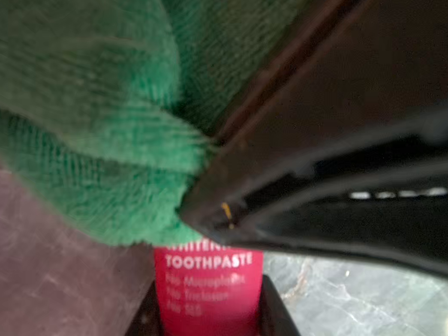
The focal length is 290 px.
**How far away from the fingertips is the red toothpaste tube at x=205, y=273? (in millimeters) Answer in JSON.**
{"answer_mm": 30}

